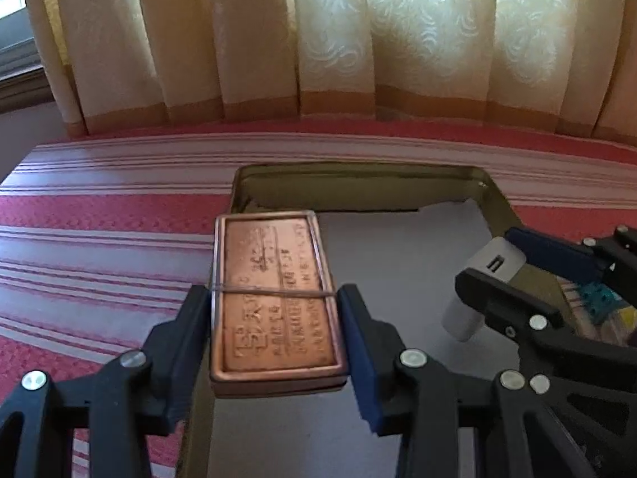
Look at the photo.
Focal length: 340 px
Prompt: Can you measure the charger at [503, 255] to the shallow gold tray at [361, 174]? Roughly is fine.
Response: About 13 centimeters.

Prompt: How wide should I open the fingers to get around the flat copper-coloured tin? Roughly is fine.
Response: I'd say 4 centimeters.

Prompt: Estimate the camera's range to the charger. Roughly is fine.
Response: 14 centimeters or so.

